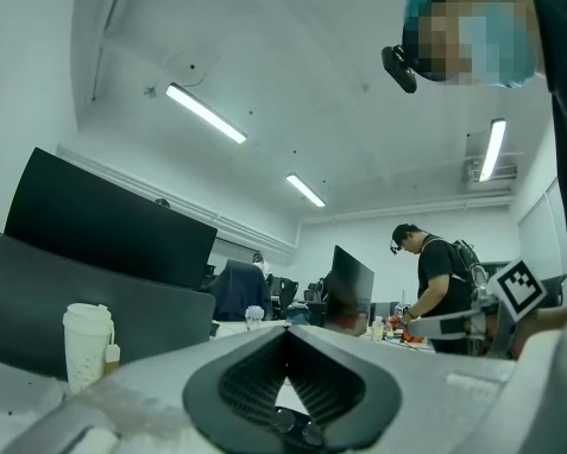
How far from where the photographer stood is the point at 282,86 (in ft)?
6.802

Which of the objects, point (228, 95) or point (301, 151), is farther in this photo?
point (301, 151)

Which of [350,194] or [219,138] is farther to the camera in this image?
[350,194]

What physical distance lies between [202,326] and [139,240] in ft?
0.966

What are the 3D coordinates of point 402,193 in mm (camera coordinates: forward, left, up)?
(3501, -2594, 754)

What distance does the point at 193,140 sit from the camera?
307.5 centimetres

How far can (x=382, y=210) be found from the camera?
3426 mm

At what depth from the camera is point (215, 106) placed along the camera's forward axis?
7.986 feet

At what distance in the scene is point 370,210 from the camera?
11.892ft

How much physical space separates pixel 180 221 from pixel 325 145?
9.781 feet

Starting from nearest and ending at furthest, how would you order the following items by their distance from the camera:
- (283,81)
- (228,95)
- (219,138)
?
(283,81) → (228,95) → (219,138)

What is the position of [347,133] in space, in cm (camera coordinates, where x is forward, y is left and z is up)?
(261.6, -102.6, 149.6)

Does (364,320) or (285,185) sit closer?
(364,320)

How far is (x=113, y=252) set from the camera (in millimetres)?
364

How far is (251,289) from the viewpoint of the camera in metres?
1.315

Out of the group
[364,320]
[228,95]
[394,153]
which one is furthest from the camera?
[394,153]

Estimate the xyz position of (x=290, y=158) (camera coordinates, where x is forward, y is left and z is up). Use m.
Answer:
(3.358, -0.141, 1.326)

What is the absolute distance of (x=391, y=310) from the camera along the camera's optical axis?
83.77 inches

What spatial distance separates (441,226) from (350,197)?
6.807 ft

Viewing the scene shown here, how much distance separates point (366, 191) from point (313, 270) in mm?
2181

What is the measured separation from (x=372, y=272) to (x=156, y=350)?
1040 millimetres

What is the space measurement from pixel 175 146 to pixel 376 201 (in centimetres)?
433.0

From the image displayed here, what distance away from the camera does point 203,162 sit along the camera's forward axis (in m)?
3.310
